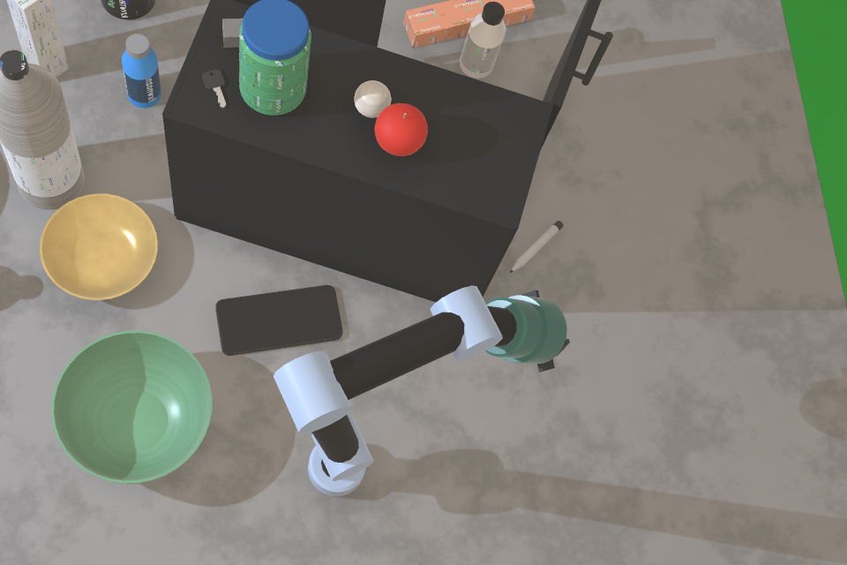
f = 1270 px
- What is the true 3D distance from the cube at <231, 32> to the bottle at <38, 133>? Answer in metres.
- 0.26m
- When you look at this picture and think about how far things are from the camera, which would you say is nearer, the spot at pixel <673, 104> or the cube at <231, 32>?
- The cube at <231, 32>
- From the camera, how far is the spot at pixel <119, 411>? Answer in metres.
- 1.62m
- depth from camera for the spot at pixel <70, 513>
Answer in metres.
- 1.57m
- Say how much deeper the spot at pixel <536, 180> sits than the bottle at <38, 133>. Answer in metres.
- 0.31m
